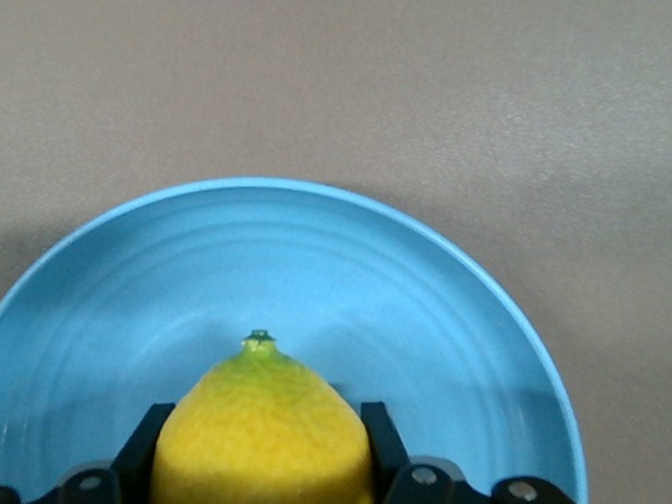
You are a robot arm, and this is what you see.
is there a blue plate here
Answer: yes
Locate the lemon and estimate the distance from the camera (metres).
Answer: (262, 454), 0.114m
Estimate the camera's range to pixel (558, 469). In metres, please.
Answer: 0.161
